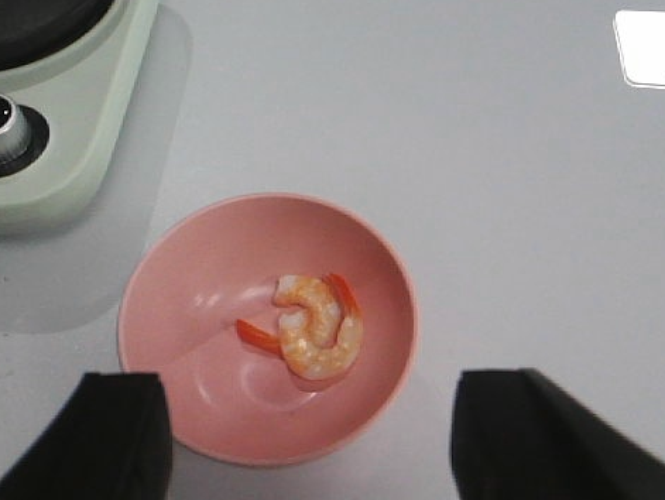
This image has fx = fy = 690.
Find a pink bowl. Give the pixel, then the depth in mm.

(187, 335), 346 mm

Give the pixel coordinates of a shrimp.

(307, 328)

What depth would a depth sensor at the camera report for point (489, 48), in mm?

489 mm

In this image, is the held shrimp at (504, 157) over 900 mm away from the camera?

I can't find the held shrimp in this picture.

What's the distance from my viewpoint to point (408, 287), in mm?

318 mm

